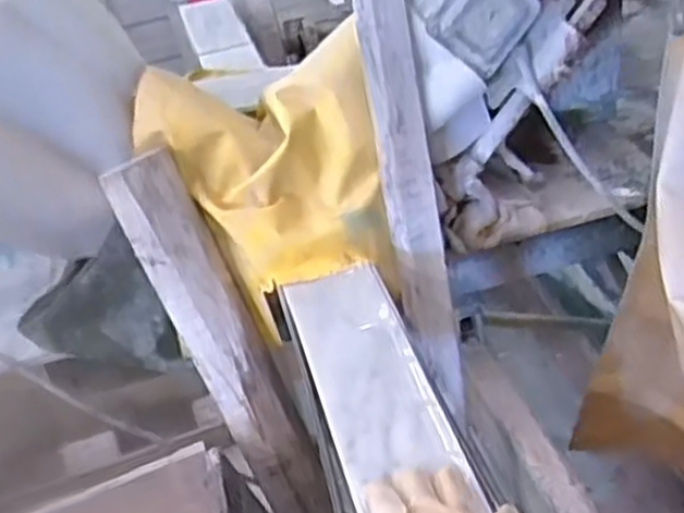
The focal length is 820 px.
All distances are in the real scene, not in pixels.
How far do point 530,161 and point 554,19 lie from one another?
0.22 m

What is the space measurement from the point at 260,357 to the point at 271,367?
0.02m

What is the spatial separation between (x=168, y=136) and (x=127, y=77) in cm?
8.6

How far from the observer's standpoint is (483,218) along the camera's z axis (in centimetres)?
104.7

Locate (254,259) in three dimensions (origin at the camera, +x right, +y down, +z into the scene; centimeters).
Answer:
(-9.8, 0.8, 94.8)

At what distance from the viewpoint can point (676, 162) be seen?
1.01m

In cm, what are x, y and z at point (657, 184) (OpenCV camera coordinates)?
(39.6, -8.6, 103.1)

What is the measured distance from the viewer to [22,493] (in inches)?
65.98

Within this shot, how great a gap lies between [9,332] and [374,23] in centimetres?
58.4

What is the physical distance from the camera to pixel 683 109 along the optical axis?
3.326 ft

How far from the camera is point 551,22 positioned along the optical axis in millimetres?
995

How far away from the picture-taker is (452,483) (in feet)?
2.04

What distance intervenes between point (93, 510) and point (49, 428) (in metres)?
0.81

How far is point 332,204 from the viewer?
98.8cm

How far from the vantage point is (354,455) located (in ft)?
2.28

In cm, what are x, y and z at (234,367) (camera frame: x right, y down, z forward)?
(-12.4, 13.3, 95.9)

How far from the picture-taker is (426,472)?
64.2 centimetres

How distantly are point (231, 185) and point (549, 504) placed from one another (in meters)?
0.55
